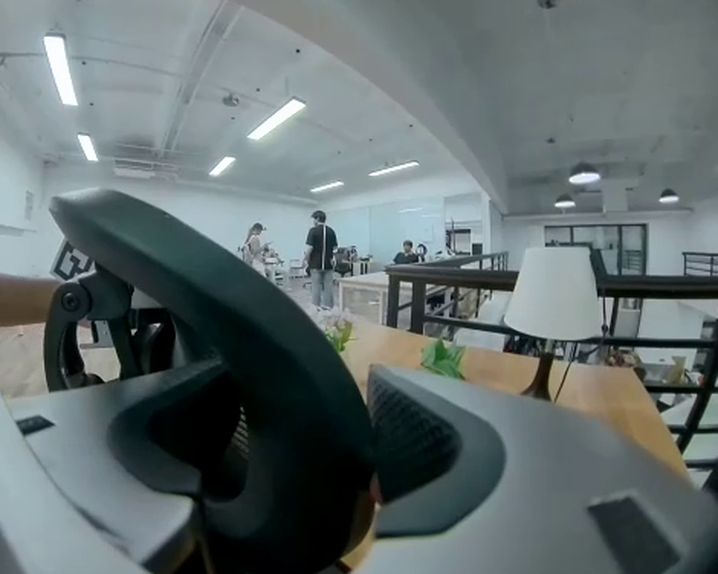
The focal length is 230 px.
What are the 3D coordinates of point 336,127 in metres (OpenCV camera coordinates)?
(-0.310, -3.056, 3.781)

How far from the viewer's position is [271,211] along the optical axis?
17.886 feet

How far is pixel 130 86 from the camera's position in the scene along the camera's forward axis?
1337 millimetres

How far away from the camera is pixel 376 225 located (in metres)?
5.332

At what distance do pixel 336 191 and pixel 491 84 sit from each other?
4.060 m

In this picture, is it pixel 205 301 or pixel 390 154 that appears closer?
pixel 205 301

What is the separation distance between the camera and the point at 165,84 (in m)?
1.601

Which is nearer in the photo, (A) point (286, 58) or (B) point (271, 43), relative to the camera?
(B) point (271, 43)

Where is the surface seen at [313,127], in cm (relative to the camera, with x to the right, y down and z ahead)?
(-74.3, -300.7, 364.3)

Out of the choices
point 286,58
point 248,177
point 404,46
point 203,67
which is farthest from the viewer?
point 248,177

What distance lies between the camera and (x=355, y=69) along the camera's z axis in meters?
0.952

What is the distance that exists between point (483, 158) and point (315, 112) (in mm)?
2769

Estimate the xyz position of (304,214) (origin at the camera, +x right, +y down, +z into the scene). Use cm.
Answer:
(-141.6, -193.6, 580.4)

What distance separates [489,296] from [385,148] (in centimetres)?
383.6

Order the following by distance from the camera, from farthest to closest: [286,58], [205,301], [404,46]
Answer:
1. [286,58]
2. [404,46]
3. [205,301]

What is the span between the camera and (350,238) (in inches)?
219.08

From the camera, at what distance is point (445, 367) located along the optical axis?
61.9 centimetres

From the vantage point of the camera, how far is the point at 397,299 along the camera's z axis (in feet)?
4.188

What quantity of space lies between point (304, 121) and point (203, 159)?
277.5 centimetres

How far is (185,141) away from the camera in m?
3.317

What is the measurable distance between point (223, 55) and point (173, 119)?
5.532 feet

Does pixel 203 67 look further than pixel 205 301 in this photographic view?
Yes

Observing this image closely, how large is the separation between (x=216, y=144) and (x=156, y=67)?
2.610 meters
